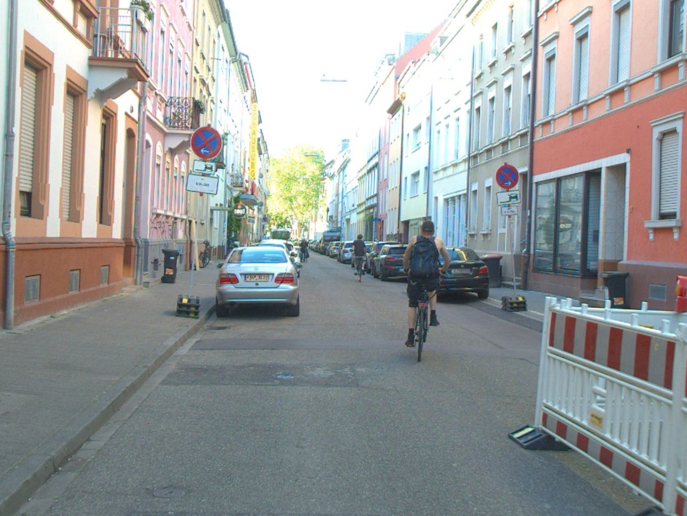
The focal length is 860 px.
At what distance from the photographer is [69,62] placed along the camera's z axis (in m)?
14.4

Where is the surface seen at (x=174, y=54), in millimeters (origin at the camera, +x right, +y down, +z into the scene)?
(-5489, -6280, 27492)

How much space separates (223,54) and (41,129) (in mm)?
35909

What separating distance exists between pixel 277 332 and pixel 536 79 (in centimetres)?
1724

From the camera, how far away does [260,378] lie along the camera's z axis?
9.47 m

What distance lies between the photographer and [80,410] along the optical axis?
7.01 meters

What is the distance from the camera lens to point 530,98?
30062 mm

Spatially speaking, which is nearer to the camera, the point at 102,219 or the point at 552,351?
the point at 552,351

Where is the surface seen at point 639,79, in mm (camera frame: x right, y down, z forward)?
(6904, -3966, 20244)

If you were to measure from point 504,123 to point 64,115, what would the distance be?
21.5 metres

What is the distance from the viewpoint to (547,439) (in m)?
6.61

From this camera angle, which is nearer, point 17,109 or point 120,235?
point 17,109

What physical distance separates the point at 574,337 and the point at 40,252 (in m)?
9.10

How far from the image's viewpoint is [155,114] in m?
24.0

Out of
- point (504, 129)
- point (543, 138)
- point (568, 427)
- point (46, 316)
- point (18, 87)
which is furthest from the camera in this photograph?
point (504, 129)

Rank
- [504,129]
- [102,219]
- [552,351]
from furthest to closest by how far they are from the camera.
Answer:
[504,129], [102,219], [552,351]

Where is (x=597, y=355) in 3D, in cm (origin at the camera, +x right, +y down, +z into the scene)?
(175, 64, 601)

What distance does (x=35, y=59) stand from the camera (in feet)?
41.7

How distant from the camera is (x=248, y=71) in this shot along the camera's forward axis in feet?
224

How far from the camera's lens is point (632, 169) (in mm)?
20554

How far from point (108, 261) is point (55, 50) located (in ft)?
18.4

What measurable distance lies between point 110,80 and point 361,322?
6438mm

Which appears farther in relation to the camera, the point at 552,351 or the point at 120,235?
the point at 120,235
